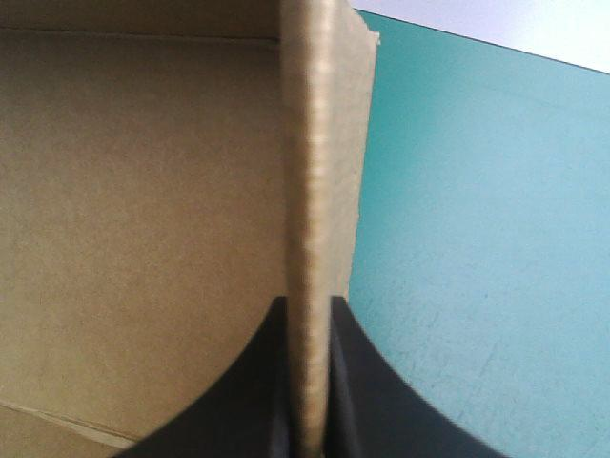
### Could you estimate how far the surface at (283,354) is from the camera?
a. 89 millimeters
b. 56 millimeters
a

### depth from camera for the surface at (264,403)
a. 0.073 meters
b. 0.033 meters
a

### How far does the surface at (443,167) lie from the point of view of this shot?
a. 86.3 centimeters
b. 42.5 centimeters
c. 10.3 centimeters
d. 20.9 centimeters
b

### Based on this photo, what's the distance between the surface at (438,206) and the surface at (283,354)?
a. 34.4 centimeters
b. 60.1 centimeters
a

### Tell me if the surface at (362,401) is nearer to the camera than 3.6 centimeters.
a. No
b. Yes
a

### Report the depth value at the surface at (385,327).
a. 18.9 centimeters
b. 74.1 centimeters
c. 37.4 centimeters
c

